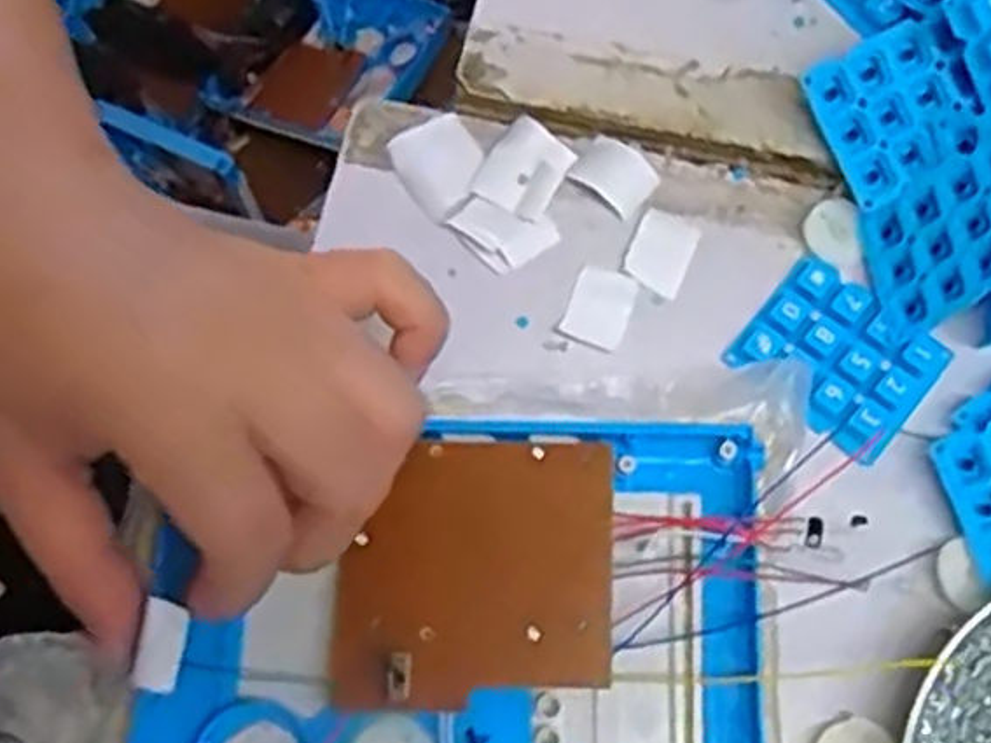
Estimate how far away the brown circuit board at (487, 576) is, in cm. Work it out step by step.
Opposite edges: (335, 579), (611, 577)
Real size ≈ 7.5 cm
Size in pixels = √((611 − 335)² + (579 − 577)²) = 276 px
Focal length ≈ 1130 px
Distance from the camera = focal length × real size / size in pixels = 1130 × 7.5 / 276 = 30.7 cm
